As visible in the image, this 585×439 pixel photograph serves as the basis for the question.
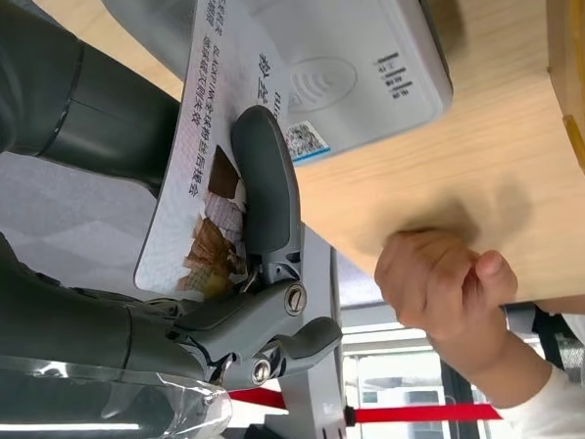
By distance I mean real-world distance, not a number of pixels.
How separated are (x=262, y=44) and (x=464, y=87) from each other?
0.115m

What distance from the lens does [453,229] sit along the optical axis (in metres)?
0.352

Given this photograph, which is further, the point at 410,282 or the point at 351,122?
the point at 410,282

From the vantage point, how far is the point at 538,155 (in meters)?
0.260

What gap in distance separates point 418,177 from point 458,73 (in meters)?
0.089

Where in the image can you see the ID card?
[209, 146]

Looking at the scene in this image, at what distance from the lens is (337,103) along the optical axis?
0.172 meters

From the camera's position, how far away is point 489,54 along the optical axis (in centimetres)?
18.9

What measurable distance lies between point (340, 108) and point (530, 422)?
0.572 m

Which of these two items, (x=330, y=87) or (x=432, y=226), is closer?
(x=330, y=87)

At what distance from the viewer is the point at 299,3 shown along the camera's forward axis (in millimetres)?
130

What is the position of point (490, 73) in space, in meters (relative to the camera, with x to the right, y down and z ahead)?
(0.091, -0.067, 0.199)

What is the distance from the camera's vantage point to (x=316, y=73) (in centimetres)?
15.6

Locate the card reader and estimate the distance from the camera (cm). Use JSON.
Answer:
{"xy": [322, 48], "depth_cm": 14.6}

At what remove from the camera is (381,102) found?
173mm

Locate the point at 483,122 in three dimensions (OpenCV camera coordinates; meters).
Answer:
(0.101, -0.051, 0.230)

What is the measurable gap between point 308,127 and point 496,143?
4.97 inches

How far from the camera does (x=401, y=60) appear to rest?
0.505ft

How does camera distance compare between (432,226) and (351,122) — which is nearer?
(351,122)
